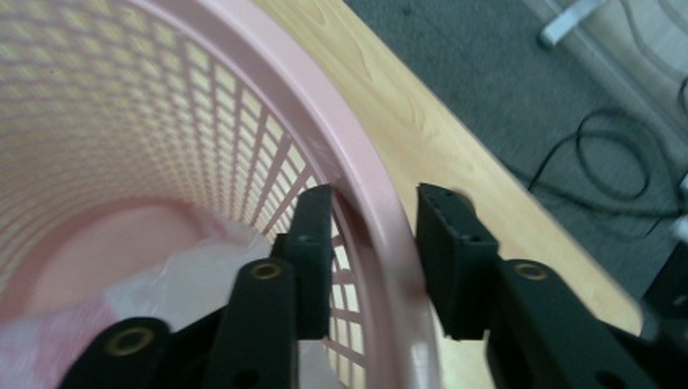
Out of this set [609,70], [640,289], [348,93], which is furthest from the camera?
[609,70]

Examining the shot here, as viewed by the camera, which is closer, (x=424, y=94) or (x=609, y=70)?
(x=424, y=94)

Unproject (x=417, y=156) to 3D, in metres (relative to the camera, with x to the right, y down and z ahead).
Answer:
(0.082, -0.042, 0.391)

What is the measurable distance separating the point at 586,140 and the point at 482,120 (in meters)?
0.423

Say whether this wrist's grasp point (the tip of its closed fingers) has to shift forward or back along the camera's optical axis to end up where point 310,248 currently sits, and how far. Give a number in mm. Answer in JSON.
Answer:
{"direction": "back", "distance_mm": 40}

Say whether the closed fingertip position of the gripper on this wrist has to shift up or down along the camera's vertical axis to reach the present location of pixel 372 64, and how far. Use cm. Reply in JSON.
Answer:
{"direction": "up", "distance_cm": 15.6}

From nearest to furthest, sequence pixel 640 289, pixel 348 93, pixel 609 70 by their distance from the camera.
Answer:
1. pixel 348 93
2. pixel 640 289
3. pixel 609 70

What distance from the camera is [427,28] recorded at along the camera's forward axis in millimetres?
1216

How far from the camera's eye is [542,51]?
4.306 ft

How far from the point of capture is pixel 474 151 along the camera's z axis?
0.408 meters

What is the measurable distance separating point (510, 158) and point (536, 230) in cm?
86.0

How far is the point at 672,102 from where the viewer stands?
1.400 meters

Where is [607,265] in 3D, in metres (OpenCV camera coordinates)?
(0.887, 0.238, 1.174)

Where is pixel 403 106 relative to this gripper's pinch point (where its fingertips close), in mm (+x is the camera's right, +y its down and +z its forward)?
(59, -107, 289)

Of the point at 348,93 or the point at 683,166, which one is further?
the point at 683,166

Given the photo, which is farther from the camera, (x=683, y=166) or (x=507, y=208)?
(x=683, y=166)

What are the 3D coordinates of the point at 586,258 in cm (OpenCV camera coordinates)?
(28.3, 7.5, 40.8)

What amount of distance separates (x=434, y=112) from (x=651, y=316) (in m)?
1.285

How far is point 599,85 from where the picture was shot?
1.340 m

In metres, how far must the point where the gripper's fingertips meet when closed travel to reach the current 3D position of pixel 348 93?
0.301

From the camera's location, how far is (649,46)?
4.736 ft

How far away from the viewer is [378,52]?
410 mm

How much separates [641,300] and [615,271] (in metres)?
0.125

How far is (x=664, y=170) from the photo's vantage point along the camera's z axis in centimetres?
131.5

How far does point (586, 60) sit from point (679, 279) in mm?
852

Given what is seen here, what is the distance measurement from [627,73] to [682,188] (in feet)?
1.587

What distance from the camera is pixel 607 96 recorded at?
1.334 m
